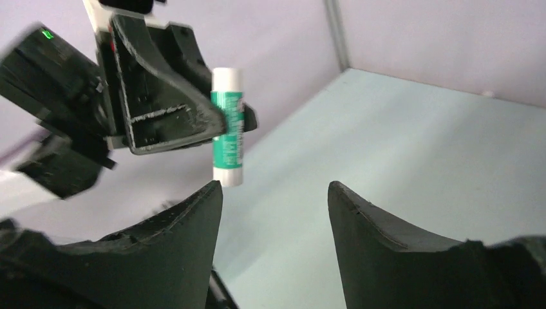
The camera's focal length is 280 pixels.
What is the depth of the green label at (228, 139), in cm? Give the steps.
Real size ≈ 4.4 cm
Edge pixels: (227, 92), (229, 168)
Size in pixels = √((229 − 227)² + (168 − 92)²) = 76 px
Depth = focal length × real size / size in pixels = 280 × 4.4 / 76 = 16.2 cm
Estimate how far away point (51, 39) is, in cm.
23.0
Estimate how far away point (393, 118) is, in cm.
69.4
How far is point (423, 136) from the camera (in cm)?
62.0
